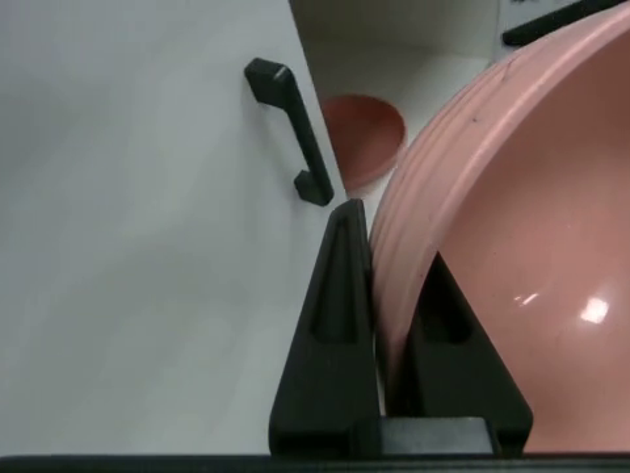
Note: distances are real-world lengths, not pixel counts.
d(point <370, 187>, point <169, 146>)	33.7 cm
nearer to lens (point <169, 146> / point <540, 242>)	point <540, 242>
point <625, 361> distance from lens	14.9 cm
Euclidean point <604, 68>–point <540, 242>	6.1 cm
